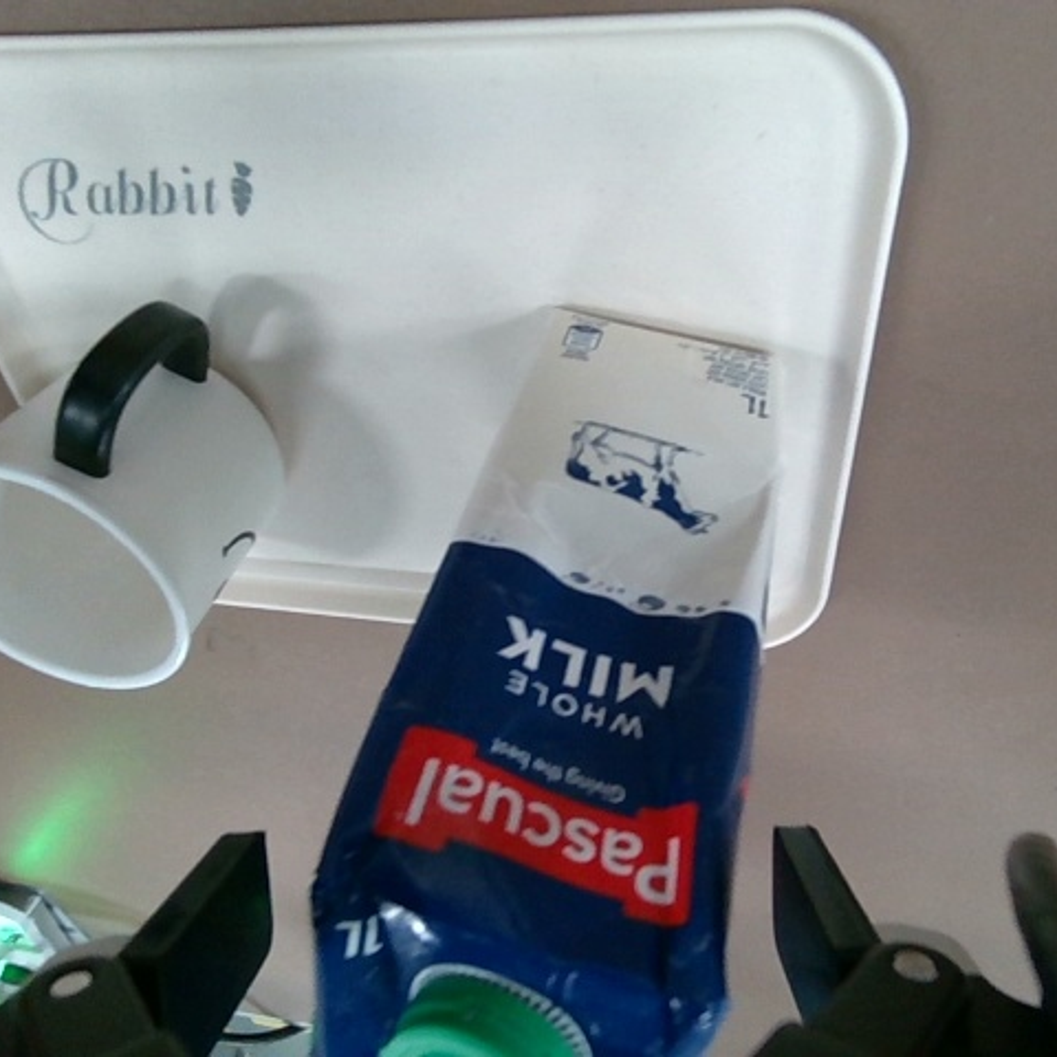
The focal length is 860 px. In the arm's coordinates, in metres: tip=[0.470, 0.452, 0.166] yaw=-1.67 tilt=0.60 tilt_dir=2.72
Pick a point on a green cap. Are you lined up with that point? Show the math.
Green cap: at (456, 1014)
Going straight down, the gripper lands at: (643, 403)
Gap right in the picture ≈ 0.000 m
Gap up in the picture ≈ 0.010 m (as if seen from straight overhead; perspective puts the point's pixel below the landing spot)
Picture right, in the arm's axes = (cos(yaw), sin(yaw)) = (cos(-1.67), sin(-1.67)) = (-0.099, -0.995)
Picture up, in the arm's axes = (-sin(yaw), cos(yaw)) = (0.995, -0.099)
Move = gap right × picture right + gap up × picture up = 0.000 × (-0.099, -0.995) + 0.010 × (0.995, -0.099) = (0.010, -0.001) m
Goal = tip + move = (0.470, 0.452) + (0.010, -0.001) = (0.480, 0.451) m
Length of the move = √(0.010² + (-0.001)²) = 0.010 m
Lined up (within 0.02 m)? 0.010 < 0.02, so yes
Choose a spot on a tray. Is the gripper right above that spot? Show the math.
Tray: at (375, 199)
Going straight down, the gripper lands at: (643, 403)
Gap right in the picture ≈ -0.085 m
Gap up in the picture ≈ 0.065 m
Picture right, in the arm's axes = (cos(yaw), sin(yaw)) = (cos(-1.67), sin(-1.67)) = (-0.099, -0.995)
Picture up, in the arm's axes = (-sin(yaw), cos(yaw)) = (0.995, -0.099)
Move = gap right × picture right + gap up × picture up = -0.085 × (-0.099, -0.995) + 0.065 × (0.995, -0.099) = (0.073, 0.078) m
Goal = tip + move = (0.470, 0.452) + (0.073, 0.078) = (0.543, 0.530) m
Length of the move = √(0.073² + 0.078²) = 0.107 m
Lined up (within 0.02 m)? 0.107 ≥ 0.02, so no
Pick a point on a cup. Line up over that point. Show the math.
Cup: at (80, 538)
Going straight down, the gripper lands at: (643, 403)
Gap right in the picture ≈ -0.188 m
Gap up in the picture ≈ -0.038 m
Picture right, in the arm's axes = (cos(yaw), sin(yaw)) = (cos(-1.67), sin(-1.67)) = (-0.099, -0.995)
Picture up, in the arm's axes = (-sin(yaw), cos(yaw)) = (0.995, -0.099)
Move = gap right × picture right + gap up × picture up = -0.188 × (-0.099, -0.995) + (-0.038) × (0.995, -0.099) = (-0.019, 0.191) m
Goal = tip + move = (0.470, 0.452) + (-0.019, 0.191) = (0.451, 0.643) m
Length of the move = √((-0.019)² + 0.191²) = 0.192 m
Lined up before moving (within 0.02 m)? 0.192 ≥ 0.02, so no
